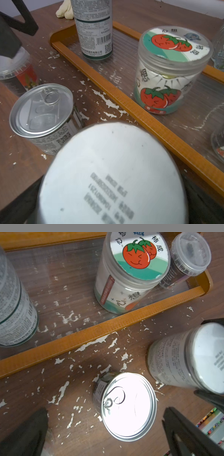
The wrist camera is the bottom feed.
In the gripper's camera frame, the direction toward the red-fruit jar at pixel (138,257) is up.
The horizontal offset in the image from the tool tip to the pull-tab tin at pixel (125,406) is 2.6 centimetres right.
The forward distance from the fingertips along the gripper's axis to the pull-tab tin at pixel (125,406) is 4.3 centimetres.
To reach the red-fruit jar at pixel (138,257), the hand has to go right.
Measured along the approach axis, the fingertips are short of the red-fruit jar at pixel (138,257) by 10.7 centimetres.
